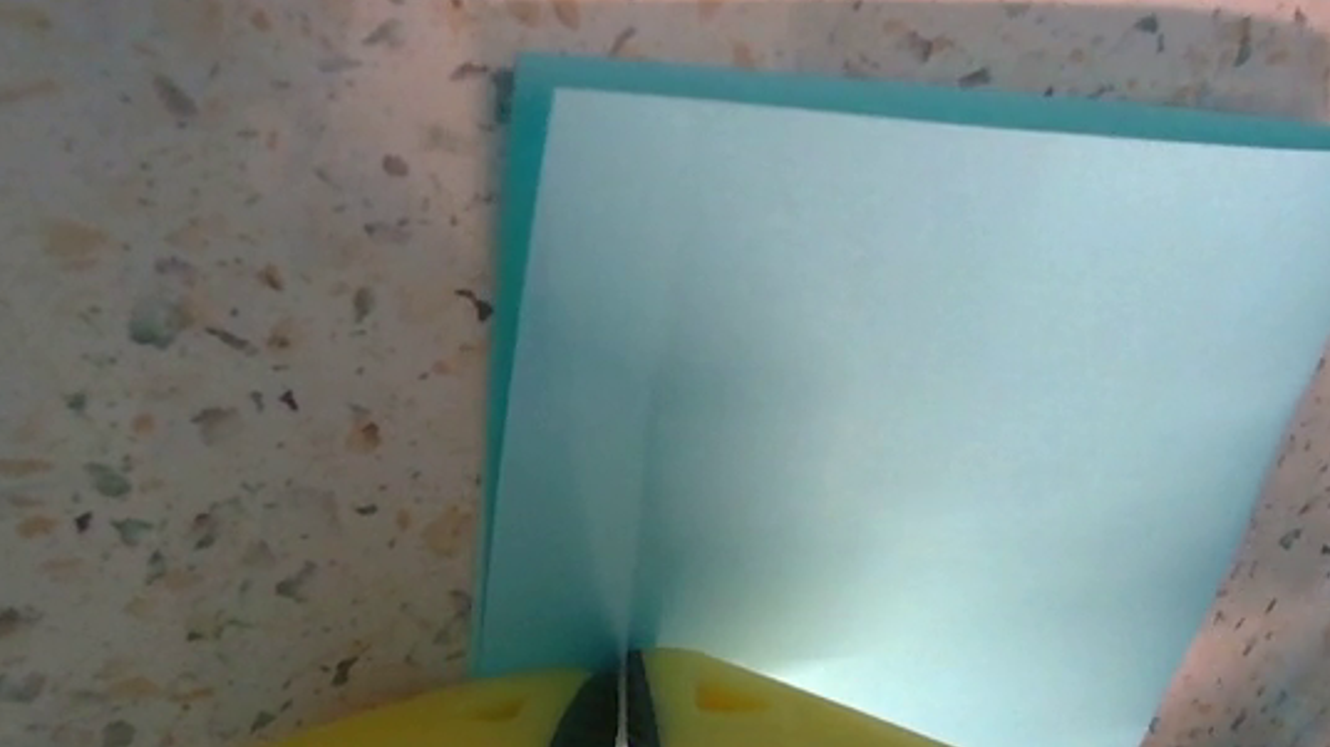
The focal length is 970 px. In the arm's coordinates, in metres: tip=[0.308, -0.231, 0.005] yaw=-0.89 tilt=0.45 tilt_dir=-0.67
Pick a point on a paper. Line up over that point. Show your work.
Paper: at (897, 408)
Where the gripper would land: (598, 693)
Error right in the picture ≈ 0.028 m
Error up in the picture ≈ 0.027 m
Picture right, in the arm's axes = (cos(yaw), sin(yaw)) = (cos(-0.89), sin(-0.89)) = (0.629, -0.777)
Picture up, in the arm's axes = (-sin(yaw), cos(yaw)) = (0.777, 0.629)
Move = error right × picture right + error up × picture up = 0.028 × (0.629, -0.777) + 0.027 × (0.777, 0.629) = (0.039, -0.005) m
Target = tip + move = (0.308, -0.231) + (0.039, -0.005) = (0.347, -0.236) m
Length of the move = √(0.039² + (-0.005)²) = 0.039 m
Lined up before moving (within 0.02 m)? 0.039 ≥ 0.02, so no
